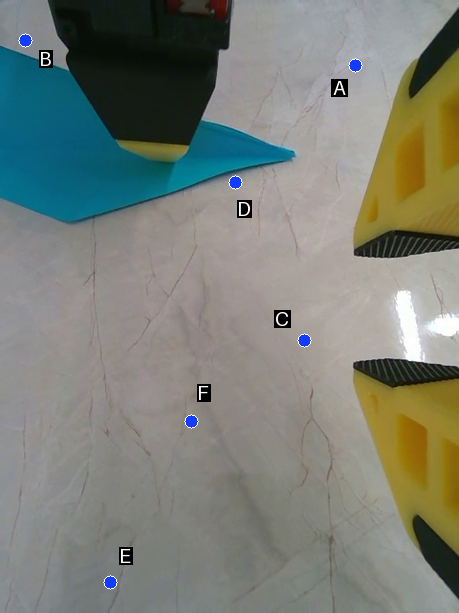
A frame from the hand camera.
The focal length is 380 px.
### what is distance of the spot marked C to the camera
around 161 mm

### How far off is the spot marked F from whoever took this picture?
around 146 mm

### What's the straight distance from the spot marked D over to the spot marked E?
around 186 mm

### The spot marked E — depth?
around 122 mm

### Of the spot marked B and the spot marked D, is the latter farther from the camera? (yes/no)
no

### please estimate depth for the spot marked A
around 258 mm

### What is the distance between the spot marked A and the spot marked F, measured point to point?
around 261 mm

